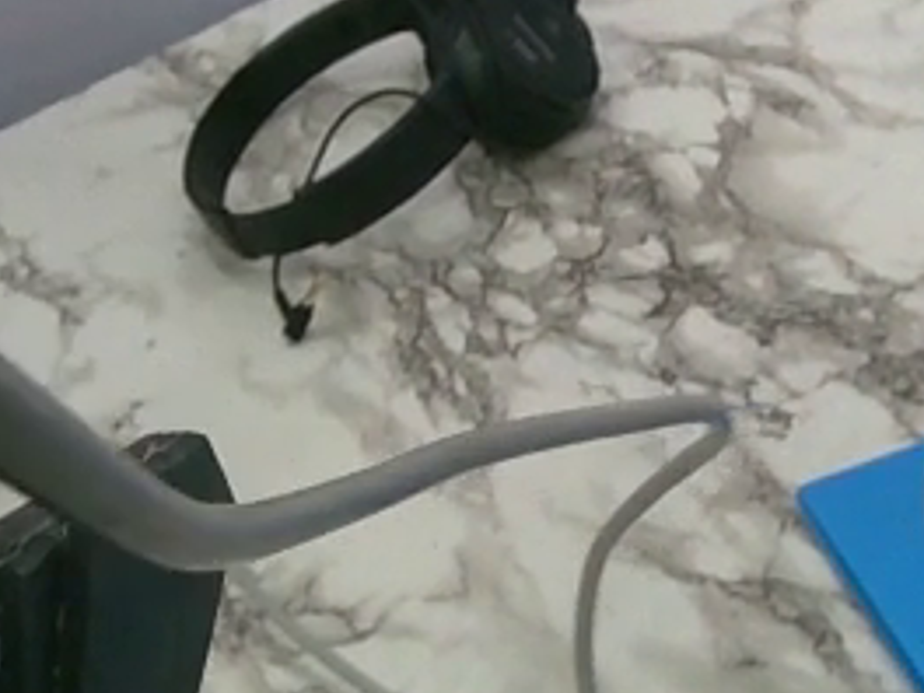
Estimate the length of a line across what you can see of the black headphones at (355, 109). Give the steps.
True span ≈ 17.6 cm
Edge pixels: (187, 194), (575, 0)
Span in pixels = √((575 − 187)² + (194 − 0)²) = 434 px
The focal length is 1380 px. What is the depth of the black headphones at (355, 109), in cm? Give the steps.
Depth = focal length × true span ÷ span in pixels = 1380 × 17.6 ÷ 434 = 56.0 cm
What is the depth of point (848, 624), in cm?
35.1
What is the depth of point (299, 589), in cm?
39.4
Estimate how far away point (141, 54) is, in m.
0.741
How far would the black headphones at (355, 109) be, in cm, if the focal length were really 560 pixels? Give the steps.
Depth = focal length × true span ÷ span in pixels = 560 × 17.6 ÷ 434 = 22.7 cm
